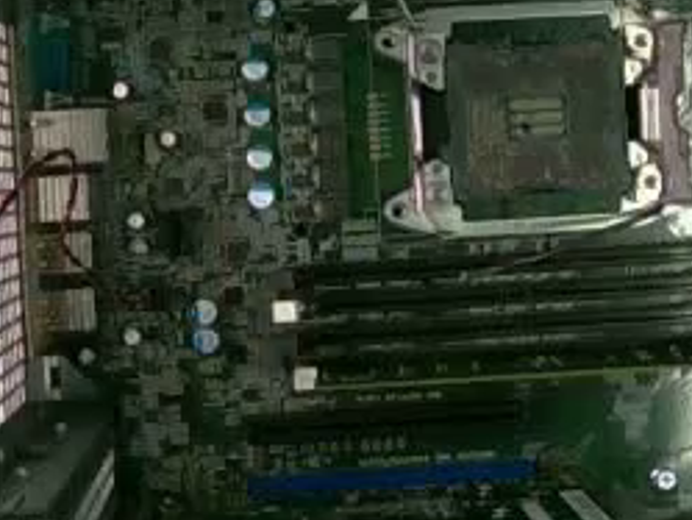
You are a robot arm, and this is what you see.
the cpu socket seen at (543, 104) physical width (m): 0.083
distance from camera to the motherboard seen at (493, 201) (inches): 14.3
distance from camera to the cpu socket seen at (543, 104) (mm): 362
